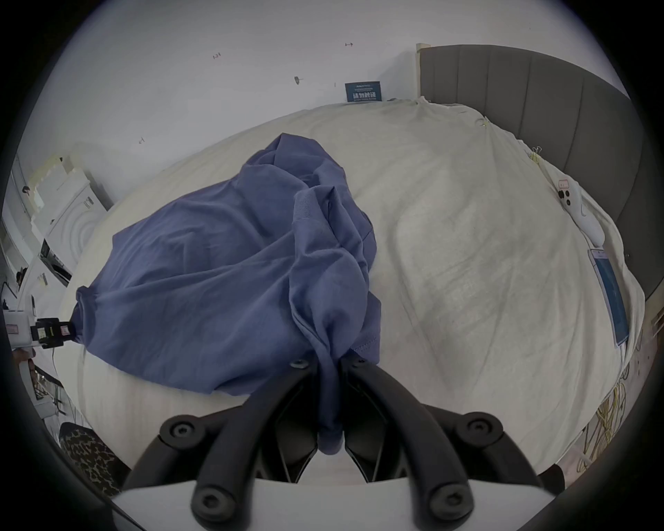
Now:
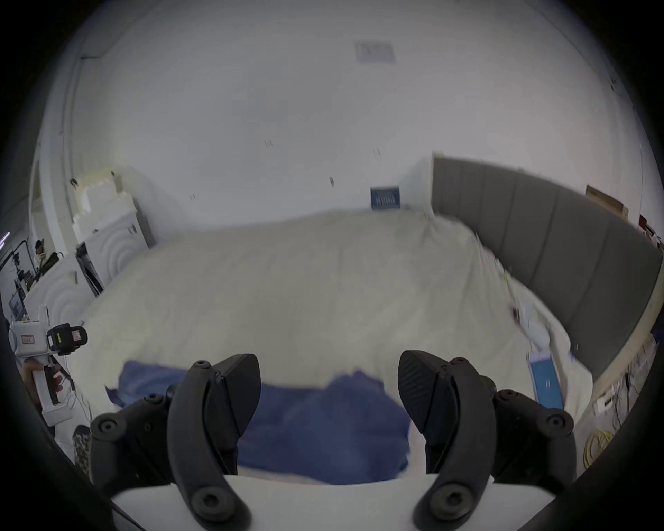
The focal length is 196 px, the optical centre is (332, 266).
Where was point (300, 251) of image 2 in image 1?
[259, 143]
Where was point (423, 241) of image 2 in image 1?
[420, 117]
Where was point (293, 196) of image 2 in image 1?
[252, 103]
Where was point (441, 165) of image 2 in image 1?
[429, 54]
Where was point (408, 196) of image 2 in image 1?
[391, 92]
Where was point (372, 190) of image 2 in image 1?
[348, 85]
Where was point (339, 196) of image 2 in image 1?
[307, 95]
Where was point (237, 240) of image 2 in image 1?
[189, 161]
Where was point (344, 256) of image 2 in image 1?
[318, 134]
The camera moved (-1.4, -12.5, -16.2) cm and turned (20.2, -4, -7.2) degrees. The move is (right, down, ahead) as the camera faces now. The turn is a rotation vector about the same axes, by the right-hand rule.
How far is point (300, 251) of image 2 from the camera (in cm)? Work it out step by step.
In image 1: (259, 143)
Lens distortion: too large to triangulate
Depth ≈ 72.2 cm
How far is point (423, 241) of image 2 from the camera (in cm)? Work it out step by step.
In image 1: (420, 117)
Lens distortion: too large to triangulate
Depth ≈ 66.1 cm
